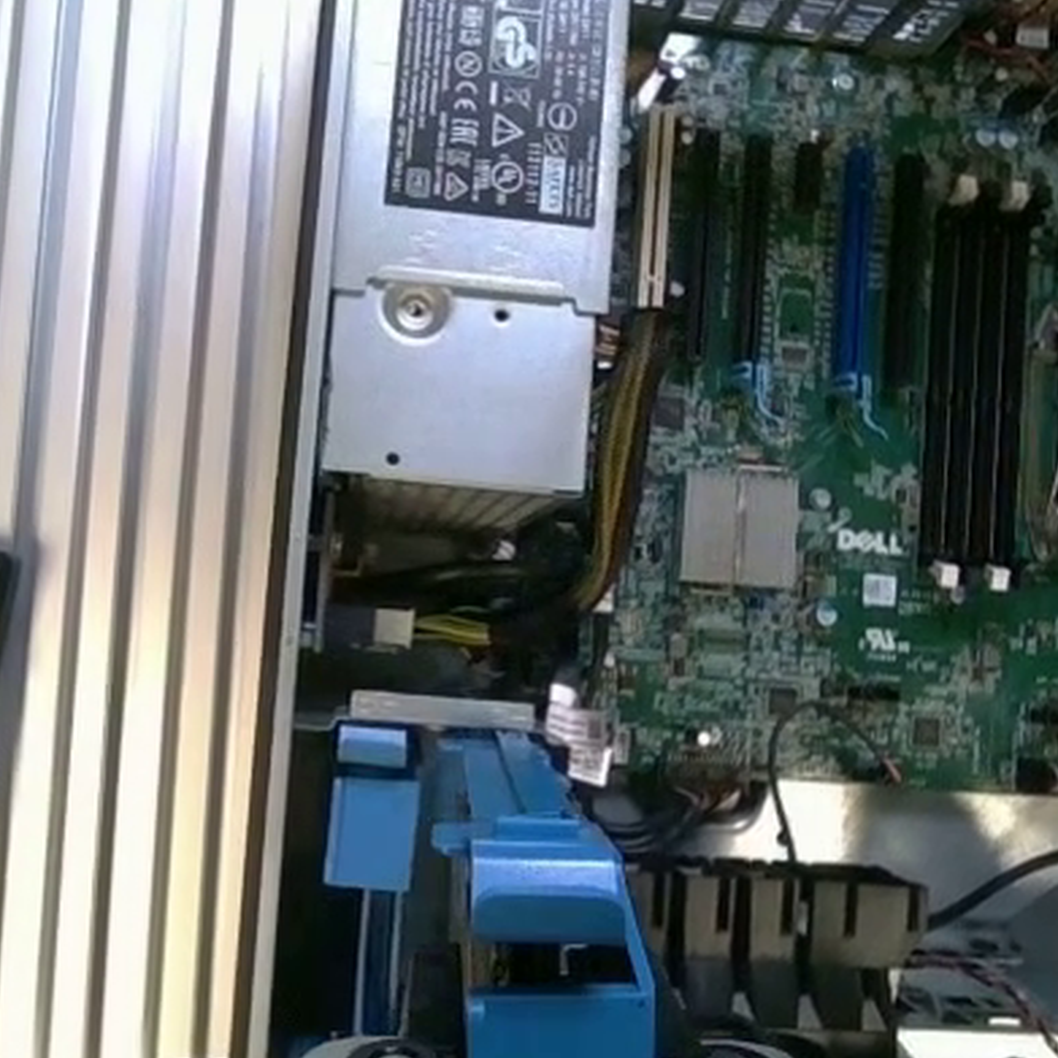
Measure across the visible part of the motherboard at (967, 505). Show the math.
Actual size ≈ 28.8 cm
Opposite edges: (951, 789), (995, 46)
Apparent size = √((995 − 951)² + (789 − 46)²) = 744 px
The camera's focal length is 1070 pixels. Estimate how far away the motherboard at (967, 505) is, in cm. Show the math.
Distance from the camera = focal length × actual size ÷ apparent size = 1070 × 28.8 ÷ 744 = 41.4 cm
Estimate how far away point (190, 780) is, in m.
0.40
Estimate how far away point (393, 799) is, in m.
0.25
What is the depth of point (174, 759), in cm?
40.1
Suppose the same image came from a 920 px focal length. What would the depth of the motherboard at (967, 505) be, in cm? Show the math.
Distance from the camera = focal length × actual size ÷ apparent size = 920 × 28.8 ÷ 744 = 35.6 cm
